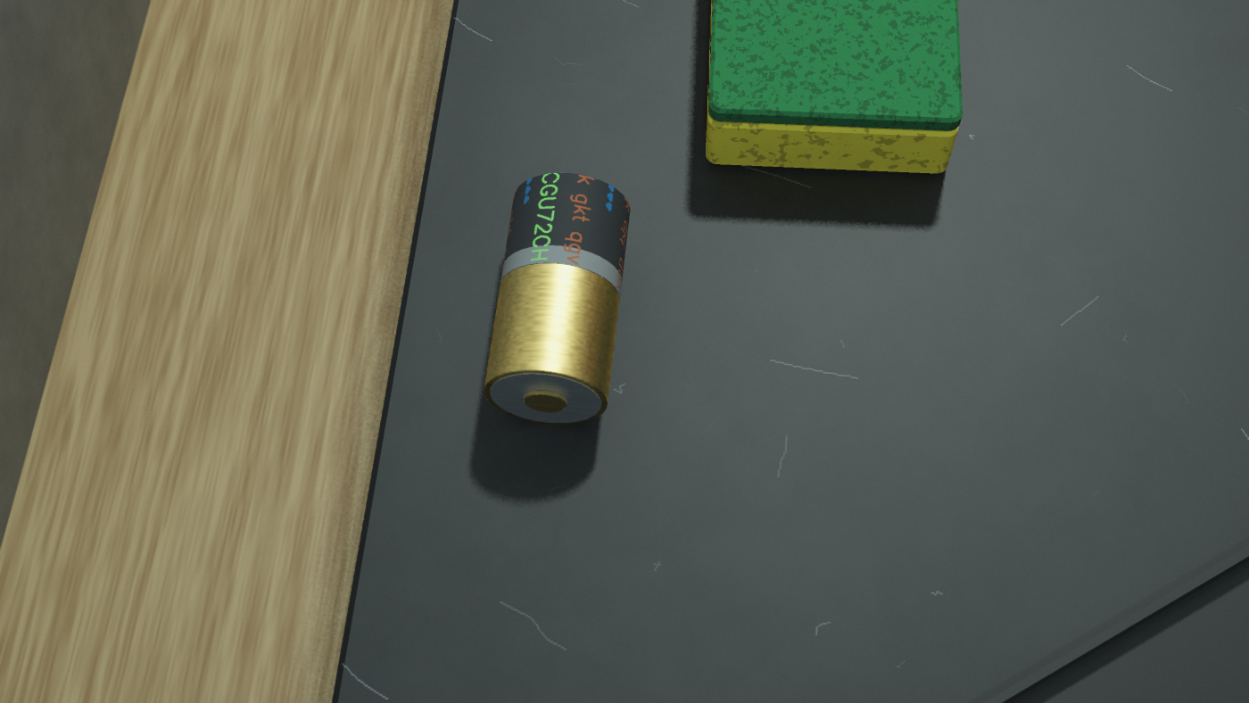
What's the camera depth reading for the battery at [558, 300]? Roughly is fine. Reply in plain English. The camera depth at the battery at [558, 300] is 452 millimetres.
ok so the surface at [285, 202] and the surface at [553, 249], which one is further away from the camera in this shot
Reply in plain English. In this photo, of the surface at [285, 202] and the surface at [553, 249], the more distant one is the surface at [285, 202].
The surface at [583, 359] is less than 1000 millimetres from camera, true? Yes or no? Yes.
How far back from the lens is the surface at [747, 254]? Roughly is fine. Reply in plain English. The surface at [747, 254] sits 496 millimetres from the camera.
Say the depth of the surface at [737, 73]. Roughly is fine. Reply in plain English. From the look of it, the surface at [737, 73] is 490 millimetres from the camera.
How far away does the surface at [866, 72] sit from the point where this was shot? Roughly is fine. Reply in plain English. Looking through the camera, the surface at [866, 72] is about 489 millimetres away.
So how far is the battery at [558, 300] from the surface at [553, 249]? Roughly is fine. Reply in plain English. The segment joining the battery at [558, 300] and the surface at [553, 249] has a length of 16 millimetres.
